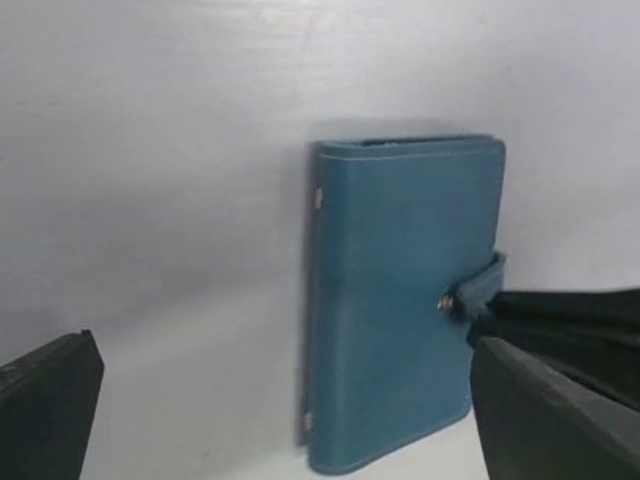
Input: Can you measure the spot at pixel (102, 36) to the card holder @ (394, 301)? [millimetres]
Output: About 114 mm.
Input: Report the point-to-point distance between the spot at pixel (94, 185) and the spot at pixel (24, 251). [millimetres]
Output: Estimated: 22 mm.
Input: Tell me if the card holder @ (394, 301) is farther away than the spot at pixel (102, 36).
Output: yes
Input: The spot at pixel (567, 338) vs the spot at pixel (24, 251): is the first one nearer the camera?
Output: no
